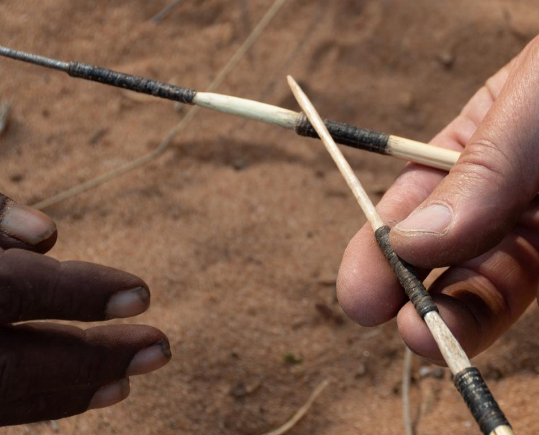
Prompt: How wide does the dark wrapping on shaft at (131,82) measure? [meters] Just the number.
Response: 0.003

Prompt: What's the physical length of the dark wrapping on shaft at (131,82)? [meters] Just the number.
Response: 0.032

